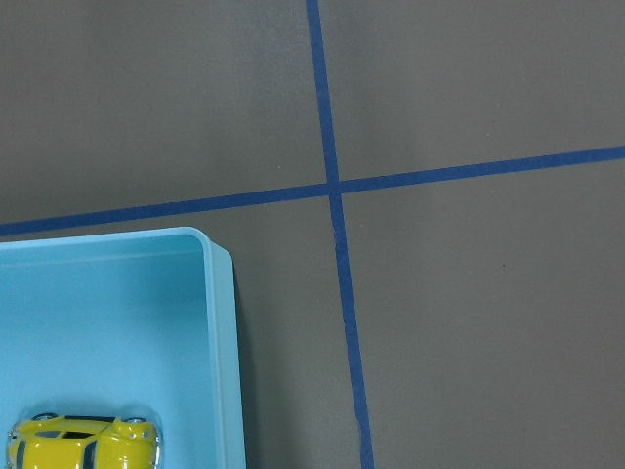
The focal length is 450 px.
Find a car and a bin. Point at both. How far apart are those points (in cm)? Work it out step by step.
Car: pixel (83, 441), depth: about 33.2 cm
Bin: pixel (223, 321), depth: about 29.4 cm
Offset in the image plane: about 14.7 cm
Depth offset = 33.2 - 29.4 = 3.8 cm
Distance = sqrt(offset in the image plane^2 + depth offset^2) = sqrt(14.7^2 + 3.8^2) = 15.2 cm
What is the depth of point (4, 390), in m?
0.367
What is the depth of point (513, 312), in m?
0.363
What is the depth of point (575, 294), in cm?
36.2
